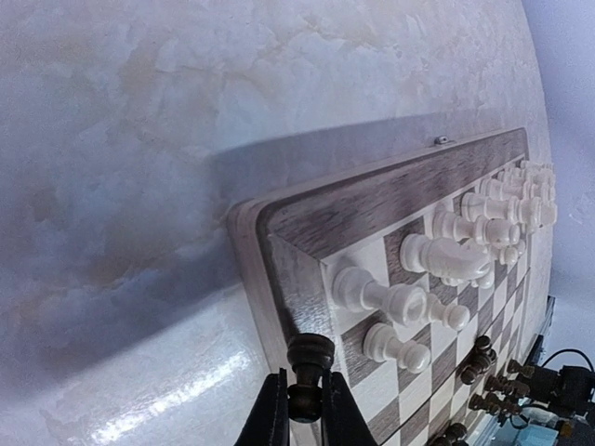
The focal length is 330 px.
The depth of the spot at pixel (221, 276) exceeds that of the spot at pixel (108, 211) by 26 millimeters.
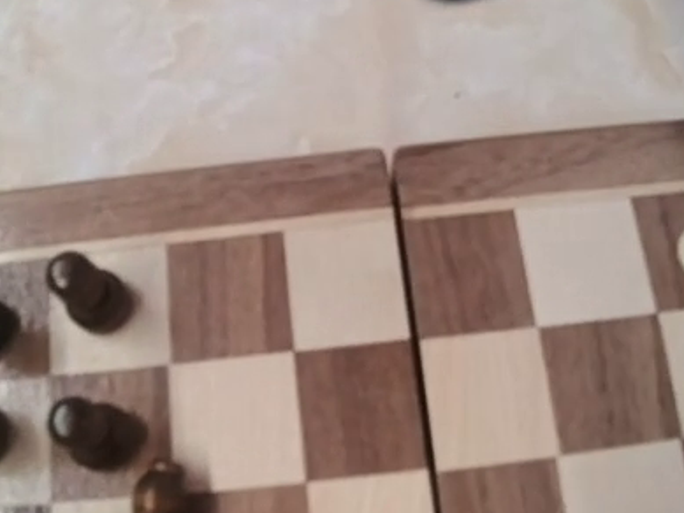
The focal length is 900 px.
The depth of the spot at pixel (385, 255) exceeds that of the spot at pixel (138, 506) by 30 millimeters.
